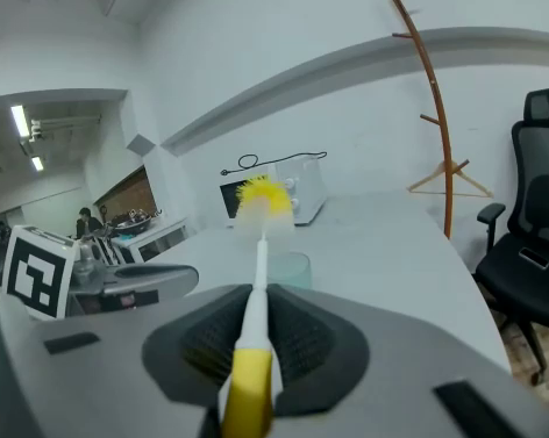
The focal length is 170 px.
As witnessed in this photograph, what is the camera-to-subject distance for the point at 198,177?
56.23 inches

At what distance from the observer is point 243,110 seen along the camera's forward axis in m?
1.028

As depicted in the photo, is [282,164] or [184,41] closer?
[282,164]

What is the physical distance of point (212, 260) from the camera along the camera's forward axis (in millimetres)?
554

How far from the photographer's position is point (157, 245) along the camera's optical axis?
2077mm

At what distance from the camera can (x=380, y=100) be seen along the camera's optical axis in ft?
2.287

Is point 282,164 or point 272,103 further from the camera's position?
point 272,103

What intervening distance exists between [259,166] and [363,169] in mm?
584

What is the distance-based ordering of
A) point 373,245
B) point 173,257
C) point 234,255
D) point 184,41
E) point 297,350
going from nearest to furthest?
point 297,350
point 373,245
point 234,255
point 173,257
point 184,41

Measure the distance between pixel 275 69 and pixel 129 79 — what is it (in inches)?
60.60

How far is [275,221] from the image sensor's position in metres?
0.161

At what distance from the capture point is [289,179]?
1.924 feet

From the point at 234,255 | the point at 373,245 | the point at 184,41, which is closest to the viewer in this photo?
the point at 373,245

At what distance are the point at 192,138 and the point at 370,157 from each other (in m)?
1.347

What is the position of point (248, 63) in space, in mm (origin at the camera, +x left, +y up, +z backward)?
(134, 887, -769)

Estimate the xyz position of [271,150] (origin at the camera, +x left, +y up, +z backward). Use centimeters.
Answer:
(1.4, 43.2, -105.4)

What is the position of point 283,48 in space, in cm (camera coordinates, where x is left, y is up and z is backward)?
(-6.6, 87.9, -66.7)

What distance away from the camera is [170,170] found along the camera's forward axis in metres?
1.435

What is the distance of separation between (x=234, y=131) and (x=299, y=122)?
1.569 feet

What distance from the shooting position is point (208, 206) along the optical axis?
1497 mm

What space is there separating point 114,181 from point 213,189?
2.474 m

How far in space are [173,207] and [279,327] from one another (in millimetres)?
1672

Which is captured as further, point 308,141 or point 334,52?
point 308,141
